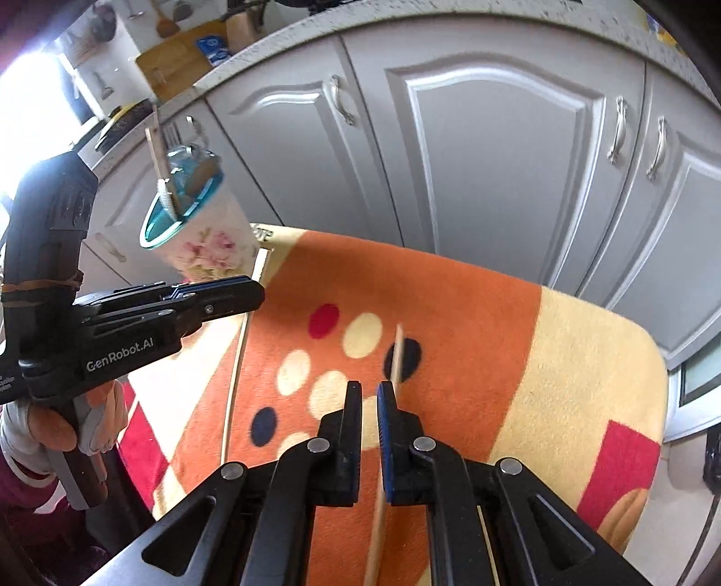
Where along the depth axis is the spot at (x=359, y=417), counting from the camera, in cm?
9.8
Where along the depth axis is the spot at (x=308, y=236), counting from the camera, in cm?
31.3
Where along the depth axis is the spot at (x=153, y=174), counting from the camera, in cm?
45.9
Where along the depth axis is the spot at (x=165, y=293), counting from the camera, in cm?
14.7
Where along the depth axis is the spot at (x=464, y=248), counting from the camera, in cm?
58.3
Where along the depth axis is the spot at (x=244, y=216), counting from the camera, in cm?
27.6
